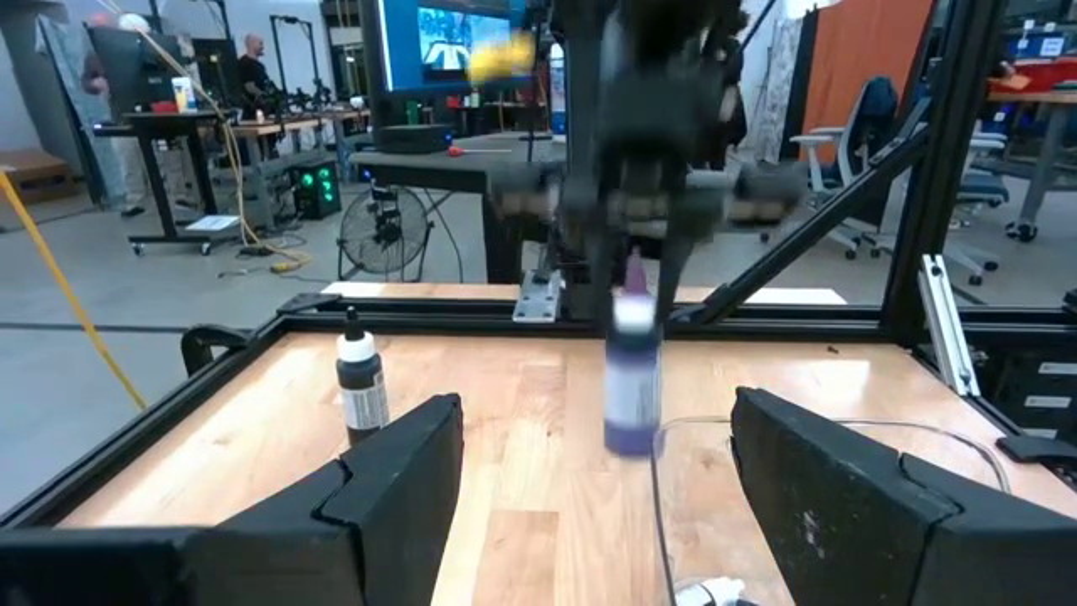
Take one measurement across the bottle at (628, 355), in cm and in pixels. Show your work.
True size ≈ 3.2 cm
Opposite edges: (606, 355), (658, 355)
Size in pixels = 658 - 606 = 52 px
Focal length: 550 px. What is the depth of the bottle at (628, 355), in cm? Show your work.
Distance from the camera = focal length * true size / size in pixels = 550 * 3.2 / 52 = 33.8 cm
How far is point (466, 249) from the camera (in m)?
3.402
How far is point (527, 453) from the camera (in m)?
0.445
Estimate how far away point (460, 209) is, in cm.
350.6
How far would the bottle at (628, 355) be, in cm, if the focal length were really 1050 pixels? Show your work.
Distance from the camera = focal length * true size / size in pixels = 1050 * 3.2 / 52 = 64.6 cm
